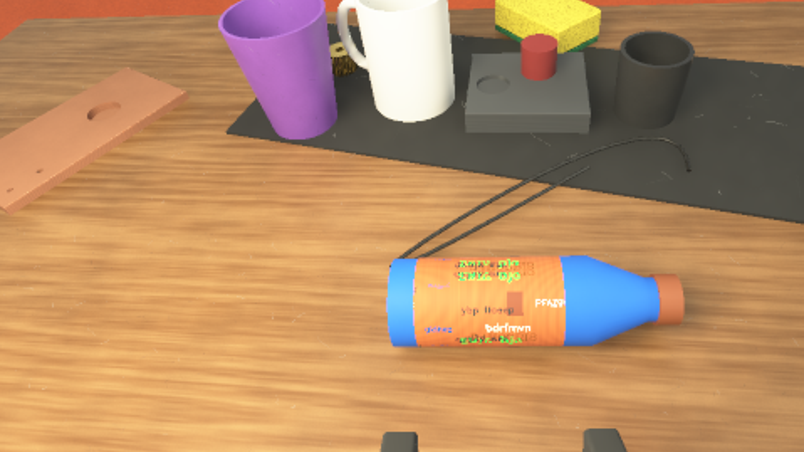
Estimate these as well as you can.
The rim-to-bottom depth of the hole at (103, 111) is 0.8 cm.
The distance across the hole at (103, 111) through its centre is 3.2 cm.
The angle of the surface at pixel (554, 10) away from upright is 90 deg.
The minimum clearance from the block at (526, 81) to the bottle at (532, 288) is 16.2 cm.
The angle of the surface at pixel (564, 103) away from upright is 90 deg.
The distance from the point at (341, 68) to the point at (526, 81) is 19.0 cm.
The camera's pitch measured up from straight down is 43 deg.
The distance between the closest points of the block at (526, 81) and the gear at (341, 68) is 12.2 cm.
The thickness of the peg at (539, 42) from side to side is 3.2 cm.
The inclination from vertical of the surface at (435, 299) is 58 deg.
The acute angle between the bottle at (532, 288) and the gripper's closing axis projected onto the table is 3 deg.
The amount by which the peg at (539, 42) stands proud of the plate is 2.9 cm.
